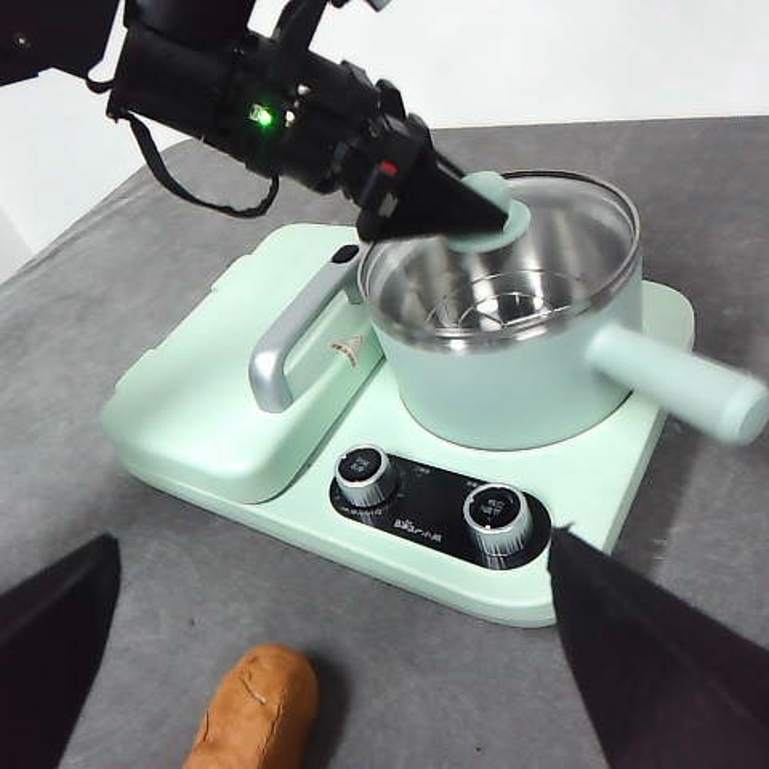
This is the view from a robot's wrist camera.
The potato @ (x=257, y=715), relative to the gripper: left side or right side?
Left
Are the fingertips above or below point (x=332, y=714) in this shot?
Above
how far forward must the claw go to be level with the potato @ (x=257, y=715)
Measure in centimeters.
Approximately 17.5 cm
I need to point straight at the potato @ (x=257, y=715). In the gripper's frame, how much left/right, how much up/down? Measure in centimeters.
Left: 3.9 cm and down: 21.6 cm
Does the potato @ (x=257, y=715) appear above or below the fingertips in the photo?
Below
